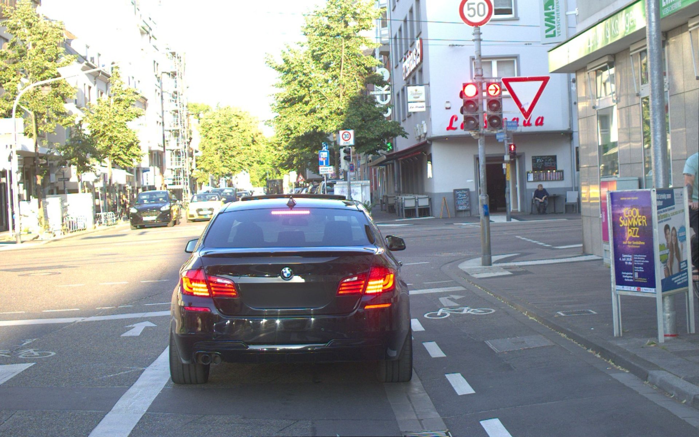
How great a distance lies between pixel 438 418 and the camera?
336 inches

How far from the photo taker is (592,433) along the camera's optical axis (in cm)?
751

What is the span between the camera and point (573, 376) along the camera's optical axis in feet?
31.6

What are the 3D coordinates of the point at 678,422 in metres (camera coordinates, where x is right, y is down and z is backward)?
(2.00, 1.25, -7.50)

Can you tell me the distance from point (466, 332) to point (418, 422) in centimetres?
440

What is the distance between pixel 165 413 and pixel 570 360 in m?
3.63

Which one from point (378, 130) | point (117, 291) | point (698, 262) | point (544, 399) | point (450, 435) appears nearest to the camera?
point (450, 435)

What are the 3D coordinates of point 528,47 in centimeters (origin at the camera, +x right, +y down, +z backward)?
(727, -664, -5012)

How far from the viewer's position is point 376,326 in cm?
884

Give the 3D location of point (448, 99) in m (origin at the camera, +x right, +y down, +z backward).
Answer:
(4.08, -4.58, -50.11)

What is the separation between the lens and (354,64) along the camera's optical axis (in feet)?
179

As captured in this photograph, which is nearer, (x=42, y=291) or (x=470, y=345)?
(x=470, y=345)

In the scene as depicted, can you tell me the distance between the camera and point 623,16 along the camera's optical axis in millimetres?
19906

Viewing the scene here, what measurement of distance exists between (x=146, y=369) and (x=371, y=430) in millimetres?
3238

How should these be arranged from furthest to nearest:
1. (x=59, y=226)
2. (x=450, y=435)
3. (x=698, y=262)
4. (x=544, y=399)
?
(x=59, y=226) > (x=698, y=262) > (x=544, y=399) > (x=450, y=435)

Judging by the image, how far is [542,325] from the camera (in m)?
12.9

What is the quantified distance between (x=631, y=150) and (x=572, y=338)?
27.7 feet

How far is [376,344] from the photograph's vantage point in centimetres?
878

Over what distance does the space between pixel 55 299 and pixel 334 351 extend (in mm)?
9975

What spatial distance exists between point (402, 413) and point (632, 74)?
11759mm

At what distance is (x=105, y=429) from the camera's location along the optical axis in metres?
8.15

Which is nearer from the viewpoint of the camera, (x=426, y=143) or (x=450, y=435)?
(x=450, y=435)

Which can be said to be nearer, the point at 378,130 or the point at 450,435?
the point at 450,435
